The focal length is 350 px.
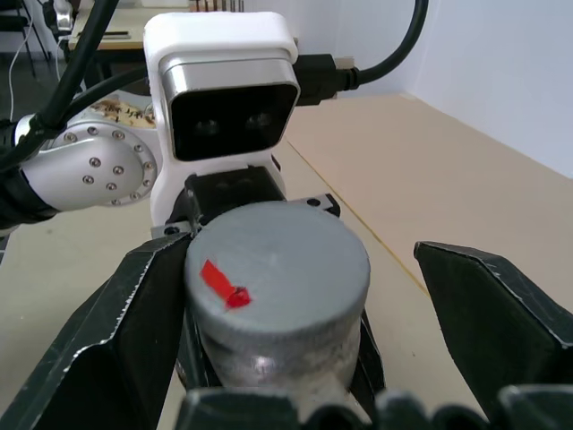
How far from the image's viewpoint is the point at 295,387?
0.082m

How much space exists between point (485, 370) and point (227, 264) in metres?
0.060

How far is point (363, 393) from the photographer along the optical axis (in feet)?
0.323

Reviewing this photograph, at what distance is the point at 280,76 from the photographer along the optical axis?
0.108 meters

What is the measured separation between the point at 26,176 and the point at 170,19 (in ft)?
0.452

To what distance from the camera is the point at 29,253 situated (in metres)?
0.367

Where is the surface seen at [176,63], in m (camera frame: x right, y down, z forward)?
(-0.031, -0.044, 0.102)

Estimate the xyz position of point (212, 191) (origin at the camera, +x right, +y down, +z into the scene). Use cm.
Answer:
(-2.7, -1.0, 13.6)

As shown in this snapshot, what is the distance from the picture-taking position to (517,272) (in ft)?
0.230

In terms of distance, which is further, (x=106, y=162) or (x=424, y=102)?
(x=424, y=102)

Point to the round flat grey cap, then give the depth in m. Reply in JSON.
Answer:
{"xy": [277, 264], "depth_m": 0.086}

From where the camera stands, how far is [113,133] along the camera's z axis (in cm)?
18.6

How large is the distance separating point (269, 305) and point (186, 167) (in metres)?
0.083

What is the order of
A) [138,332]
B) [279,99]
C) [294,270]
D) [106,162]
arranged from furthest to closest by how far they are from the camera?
[106,162], [279,99], [294,270], [138,332]

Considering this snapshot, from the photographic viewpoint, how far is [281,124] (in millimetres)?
127

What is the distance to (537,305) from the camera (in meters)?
0.062

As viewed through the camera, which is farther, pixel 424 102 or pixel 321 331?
pixel 424 102

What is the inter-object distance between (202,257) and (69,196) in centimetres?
14.9
